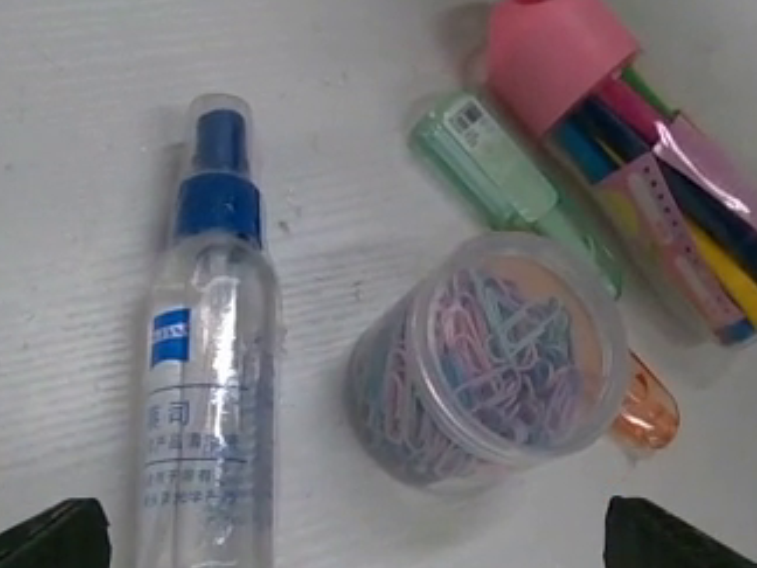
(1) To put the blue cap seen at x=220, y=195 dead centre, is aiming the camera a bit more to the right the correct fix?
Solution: No
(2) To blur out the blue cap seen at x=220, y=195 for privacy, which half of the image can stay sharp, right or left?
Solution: Right
